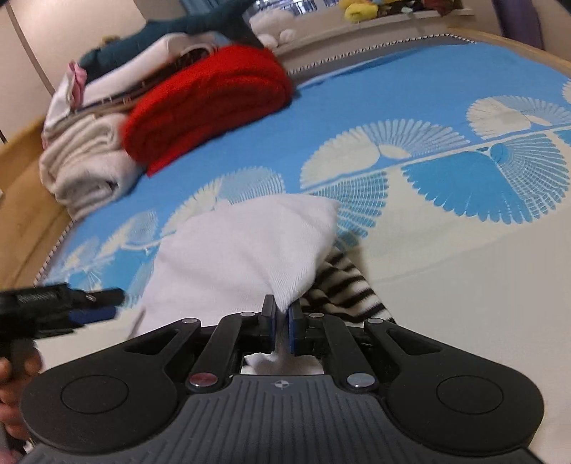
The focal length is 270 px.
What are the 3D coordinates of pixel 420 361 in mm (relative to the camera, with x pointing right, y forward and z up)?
(37, 60, -33)

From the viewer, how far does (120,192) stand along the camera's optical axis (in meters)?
0.846

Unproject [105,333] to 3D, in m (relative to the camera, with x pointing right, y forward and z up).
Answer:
(-0.303, 0.361, -0.158)

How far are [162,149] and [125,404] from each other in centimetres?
91.5

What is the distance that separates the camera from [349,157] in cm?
39.8

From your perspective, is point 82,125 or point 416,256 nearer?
point 416,256

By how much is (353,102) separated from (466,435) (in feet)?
2.113

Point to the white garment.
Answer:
[242, 257]

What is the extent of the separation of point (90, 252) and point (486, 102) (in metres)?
1.069

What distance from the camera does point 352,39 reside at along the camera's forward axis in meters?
0.905

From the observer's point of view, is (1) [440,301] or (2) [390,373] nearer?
(2) [390,373]

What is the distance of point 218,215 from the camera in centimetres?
22.9

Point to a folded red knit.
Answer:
(207, 104)

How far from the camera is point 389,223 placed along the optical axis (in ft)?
0.906

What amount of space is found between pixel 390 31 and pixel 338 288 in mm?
1238

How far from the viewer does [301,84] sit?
82.0 centimetres

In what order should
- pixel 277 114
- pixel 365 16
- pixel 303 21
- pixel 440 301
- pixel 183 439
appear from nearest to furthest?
1. pixel 183 439
2. pixel 440 301
3. pixel 277 114
4. pixel 365 16
5. pixel 303 21

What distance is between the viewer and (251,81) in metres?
0.642

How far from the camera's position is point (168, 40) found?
2.044 ft
